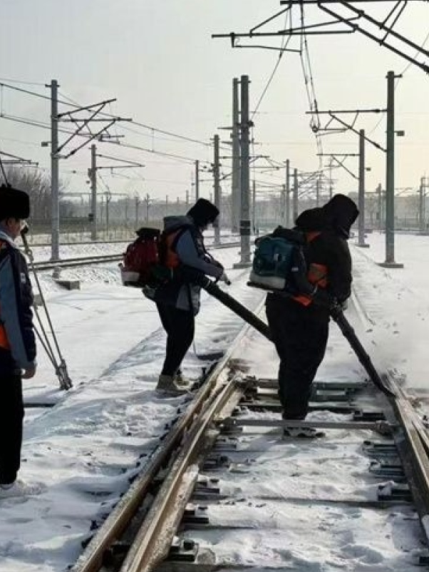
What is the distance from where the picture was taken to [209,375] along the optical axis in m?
10.1

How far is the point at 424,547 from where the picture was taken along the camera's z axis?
4974 millimetres

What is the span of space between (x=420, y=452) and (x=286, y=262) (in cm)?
179

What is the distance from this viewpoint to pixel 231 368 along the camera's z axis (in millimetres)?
11115

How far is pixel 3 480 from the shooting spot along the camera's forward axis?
5812 millimetres

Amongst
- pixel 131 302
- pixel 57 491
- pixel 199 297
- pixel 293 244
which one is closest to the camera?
pixel 57 491

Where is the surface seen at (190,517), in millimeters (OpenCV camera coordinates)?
(-135, 1294, 5335)

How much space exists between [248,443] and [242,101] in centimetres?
2510

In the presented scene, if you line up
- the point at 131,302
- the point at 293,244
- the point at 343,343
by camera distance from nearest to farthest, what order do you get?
the point at 293,244 → the point at 343,343 → the point at 131,302

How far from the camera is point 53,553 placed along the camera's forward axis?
4.87 meters

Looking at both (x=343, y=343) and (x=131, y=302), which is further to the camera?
(x=131, y=302)

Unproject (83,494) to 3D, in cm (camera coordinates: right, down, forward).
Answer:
(-83, 131, 598)

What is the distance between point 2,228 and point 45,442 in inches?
92.6

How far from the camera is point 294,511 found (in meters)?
5.54

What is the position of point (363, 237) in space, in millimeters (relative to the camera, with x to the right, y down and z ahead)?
(9133, -2969, 58202)

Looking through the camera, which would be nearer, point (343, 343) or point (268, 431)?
point (268, 431)

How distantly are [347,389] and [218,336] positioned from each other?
18.2 feet

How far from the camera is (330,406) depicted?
339 inches

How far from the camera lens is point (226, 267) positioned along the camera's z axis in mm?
37640

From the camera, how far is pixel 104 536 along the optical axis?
4782 mm

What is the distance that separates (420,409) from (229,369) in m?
2.71

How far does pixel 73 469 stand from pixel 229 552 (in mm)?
2019
